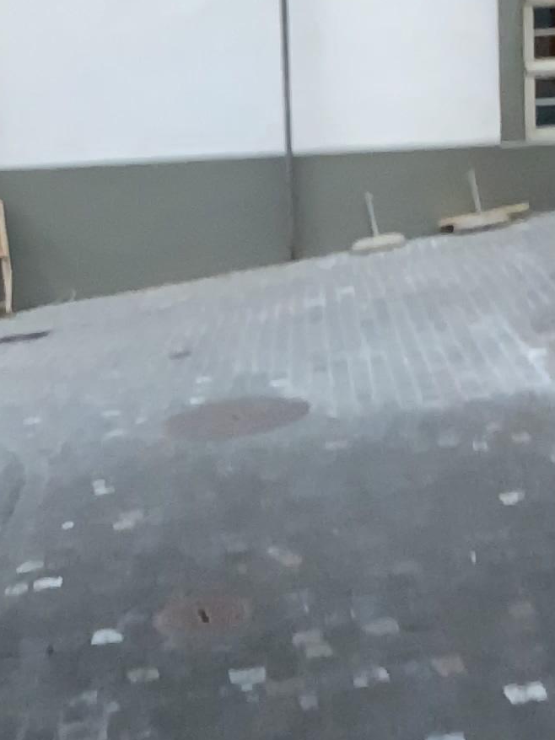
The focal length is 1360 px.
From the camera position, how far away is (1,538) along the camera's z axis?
483 centimetres

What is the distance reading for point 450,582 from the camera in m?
4.11

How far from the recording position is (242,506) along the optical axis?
196 inches

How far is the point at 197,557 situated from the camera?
4540 millimetres
